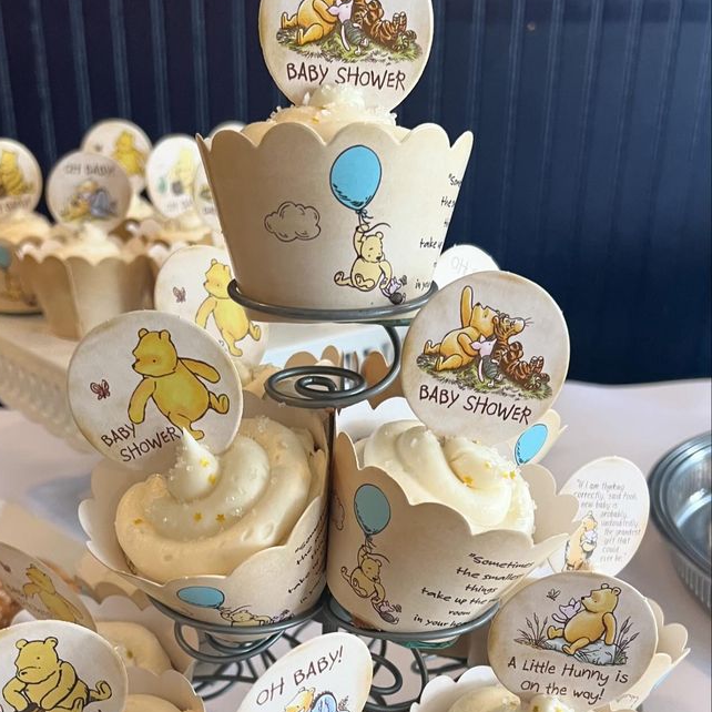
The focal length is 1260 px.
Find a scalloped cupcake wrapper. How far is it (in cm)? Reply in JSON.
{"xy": [335, 212], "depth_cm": 34.5}
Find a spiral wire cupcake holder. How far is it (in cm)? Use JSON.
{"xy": [329, 375], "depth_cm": 39.5}
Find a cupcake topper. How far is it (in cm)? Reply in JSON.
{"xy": [37, 693], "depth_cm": 34.9}
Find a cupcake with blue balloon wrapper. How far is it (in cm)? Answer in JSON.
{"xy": [1, 223], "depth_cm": 84.3}
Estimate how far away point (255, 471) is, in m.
0.362
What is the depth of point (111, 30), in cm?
112.4
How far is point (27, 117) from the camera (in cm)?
115.8
